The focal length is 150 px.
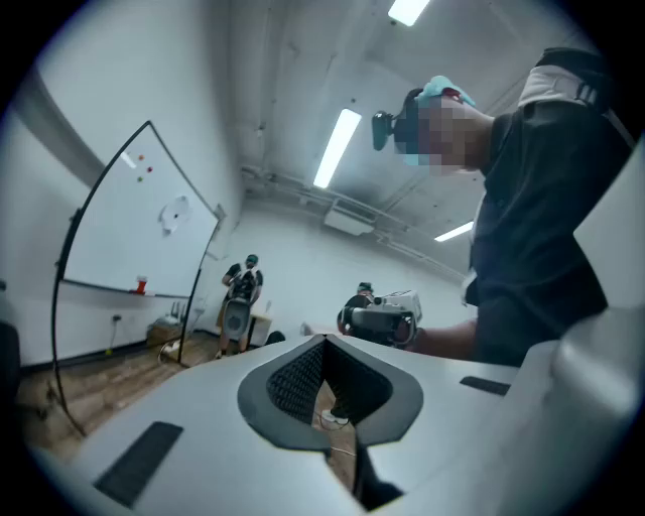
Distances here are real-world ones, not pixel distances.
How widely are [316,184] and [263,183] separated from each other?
1228 mm

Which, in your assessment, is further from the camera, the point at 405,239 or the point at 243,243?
the point at 405,239

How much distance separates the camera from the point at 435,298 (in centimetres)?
406.9

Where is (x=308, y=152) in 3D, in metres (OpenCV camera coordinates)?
(-0.218, -1.662, 2.114)

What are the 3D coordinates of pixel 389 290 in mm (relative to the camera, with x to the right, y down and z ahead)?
(1689, 828, 3636)

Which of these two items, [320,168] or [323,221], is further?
[323,221]

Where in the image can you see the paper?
[174, 214]

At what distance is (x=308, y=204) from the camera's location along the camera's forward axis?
11.339ft

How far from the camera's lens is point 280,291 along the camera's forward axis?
2.918 m

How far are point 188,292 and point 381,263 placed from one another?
3819mm

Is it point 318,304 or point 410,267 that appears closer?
point 318,304

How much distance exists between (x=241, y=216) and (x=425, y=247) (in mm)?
4909

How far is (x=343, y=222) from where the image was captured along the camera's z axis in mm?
3141

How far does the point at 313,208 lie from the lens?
349.6cm

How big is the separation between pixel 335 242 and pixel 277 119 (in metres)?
2.608

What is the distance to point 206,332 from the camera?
225.3 cm

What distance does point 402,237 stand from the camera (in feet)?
12.646

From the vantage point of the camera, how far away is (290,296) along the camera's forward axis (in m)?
2.952
